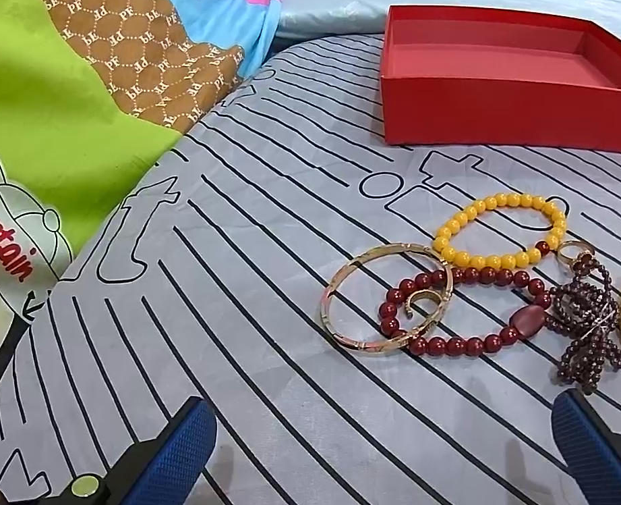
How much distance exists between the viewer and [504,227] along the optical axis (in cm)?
20.0

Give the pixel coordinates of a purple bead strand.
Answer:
(582, 323)

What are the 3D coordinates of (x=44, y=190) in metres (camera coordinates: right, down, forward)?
(-0.213, -0.051, 0.277)

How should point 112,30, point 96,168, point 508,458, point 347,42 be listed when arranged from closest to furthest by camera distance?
point 508,458 → point 96,168 → point 112,30 → point 347,42

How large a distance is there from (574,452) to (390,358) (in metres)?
0.09

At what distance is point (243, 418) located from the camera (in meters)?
0.15

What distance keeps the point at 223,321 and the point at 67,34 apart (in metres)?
0.33

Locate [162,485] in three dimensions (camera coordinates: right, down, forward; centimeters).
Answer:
(-3.7, 5.3, 8.2)

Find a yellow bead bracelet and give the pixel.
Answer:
[498, 235]

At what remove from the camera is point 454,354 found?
0.15 metres

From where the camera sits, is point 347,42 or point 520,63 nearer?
point 520,63

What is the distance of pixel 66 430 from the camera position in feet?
0.52

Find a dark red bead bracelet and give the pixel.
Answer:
[471,346]

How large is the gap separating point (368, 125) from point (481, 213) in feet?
0.41

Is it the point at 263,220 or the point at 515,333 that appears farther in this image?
the point at 263,220

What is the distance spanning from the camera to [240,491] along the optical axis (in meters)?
0.13

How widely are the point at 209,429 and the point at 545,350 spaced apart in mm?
133

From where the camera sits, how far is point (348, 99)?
1.093 ft

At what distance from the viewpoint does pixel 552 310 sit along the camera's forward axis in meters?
0.16

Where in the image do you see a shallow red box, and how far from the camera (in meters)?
(535,120), 0.232 meters

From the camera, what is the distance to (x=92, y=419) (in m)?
0.16
